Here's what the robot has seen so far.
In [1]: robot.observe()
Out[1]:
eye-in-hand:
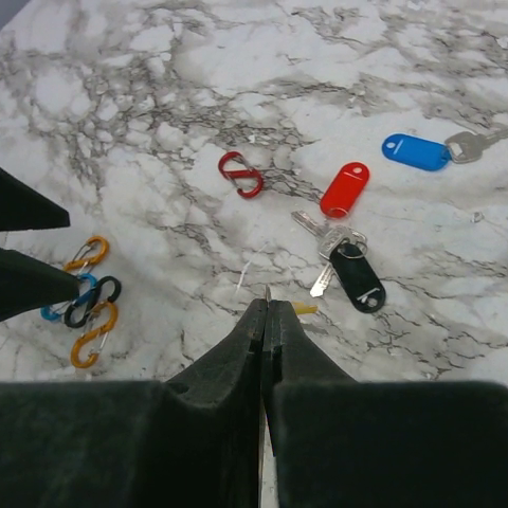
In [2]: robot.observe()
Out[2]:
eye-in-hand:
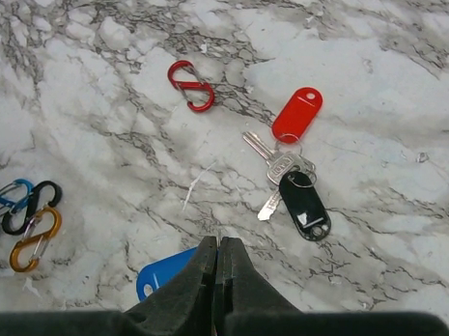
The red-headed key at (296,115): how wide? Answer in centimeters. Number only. 2.3
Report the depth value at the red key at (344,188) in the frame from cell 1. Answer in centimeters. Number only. 29.4
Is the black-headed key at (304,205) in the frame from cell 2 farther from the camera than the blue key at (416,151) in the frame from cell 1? no
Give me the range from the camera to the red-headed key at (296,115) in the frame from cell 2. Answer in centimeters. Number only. 27.0
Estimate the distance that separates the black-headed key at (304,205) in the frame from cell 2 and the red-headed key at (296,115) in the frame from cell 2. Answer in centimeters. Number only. 6.6
